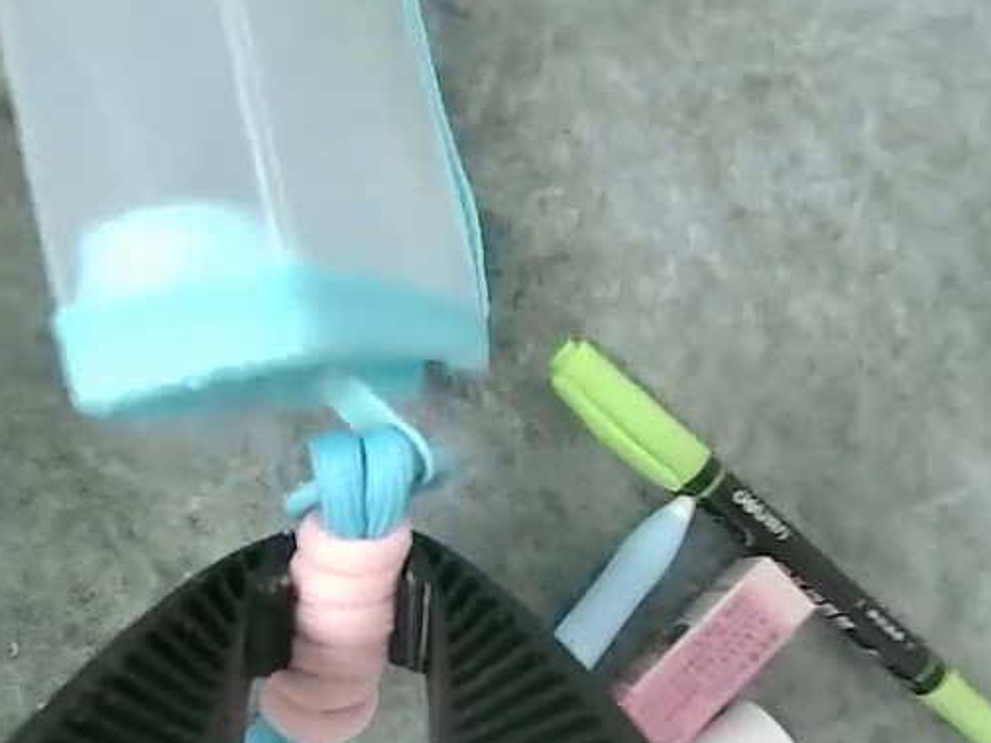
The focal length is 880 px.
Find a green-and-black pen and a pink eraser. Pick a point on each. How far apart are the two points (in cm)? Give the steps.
Green-and-black pen: pixel (653, 443), depth ≈ 20.8 cm
Pink eraser: pixel (732, 629), depth ≈ 20.4 cm
Gap across the image ≈ 4.6 cm
Depth gap = 20.8 - 20.4 = 0.4 cm
Straight-line distance = √(gap across the image² + depth gap²) = √(4.6² + 0.4²) = 4.6 cm
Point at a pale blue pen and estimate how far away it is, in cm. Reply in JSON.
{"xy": [645, 555], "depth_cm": 20.6}
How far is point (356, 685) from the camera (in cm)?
12.5
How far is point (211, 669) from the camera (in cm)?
10.2
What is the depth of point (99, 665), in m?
0.098
